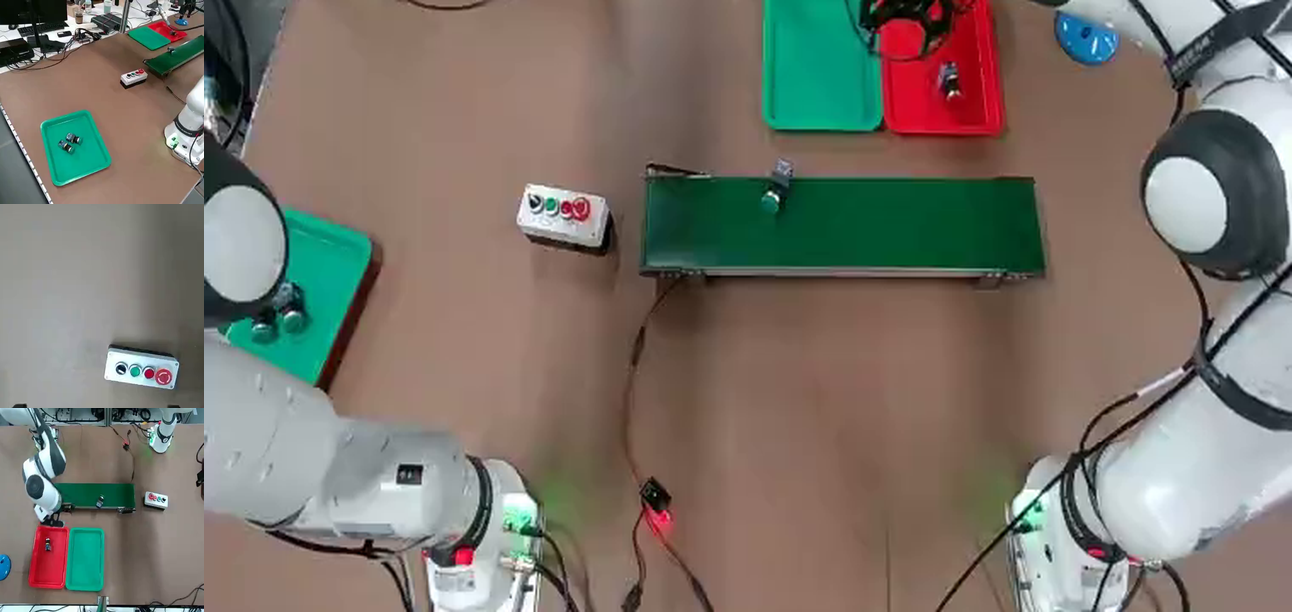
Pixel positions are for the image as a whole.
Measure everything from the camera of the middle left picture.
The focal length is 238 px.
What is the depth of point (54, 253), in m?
0.57
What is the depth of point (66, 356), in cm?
62.5
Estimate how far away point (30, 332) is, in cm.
61.3
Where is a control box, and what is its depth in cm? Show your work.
Location: (142, 368)
Opposite edges: (106, 361), (177, 373)
Size in the image = sqrt((177 - 106)^2 + (373 - 361)^2) = 72 px
Actual size ≈ 16.9 cm
Depth = focal length * actual size / size in the image = 238 * 16.9 / 72 = 55.9 cm
